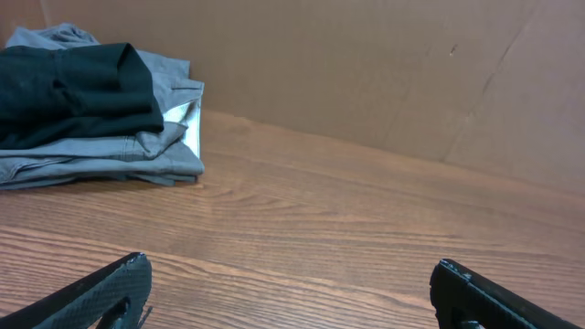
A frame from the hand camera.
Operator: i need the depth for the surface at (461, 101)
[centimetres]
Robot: 58 centimetres
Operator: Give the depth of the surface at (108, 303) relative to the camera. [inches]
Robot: 3 inches
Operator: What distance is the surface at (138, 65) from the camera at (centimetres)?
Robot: 42 centimetres
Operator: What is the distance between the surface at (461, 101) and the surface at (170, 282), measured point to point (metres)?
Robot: 0.59 metres
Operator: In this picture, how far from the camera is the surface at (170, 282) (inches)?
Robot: 10 inches
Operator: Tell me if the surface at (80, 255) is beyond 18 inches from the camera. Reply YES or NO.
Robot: NO
